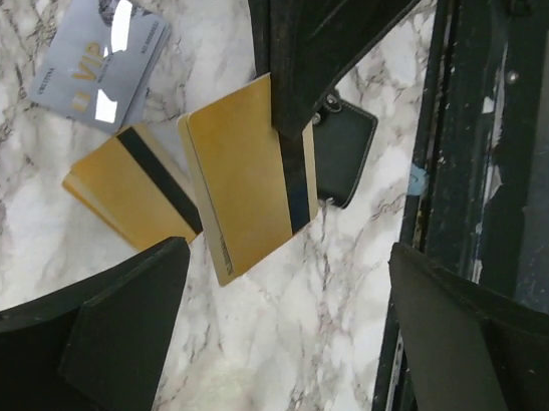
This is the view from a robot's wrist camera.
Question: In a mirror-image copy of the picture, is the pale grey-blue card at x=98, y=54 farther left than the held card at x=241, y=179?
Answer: no

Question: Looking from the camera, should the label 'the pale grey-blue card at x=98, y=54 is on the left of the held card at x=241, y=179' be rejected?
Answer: no

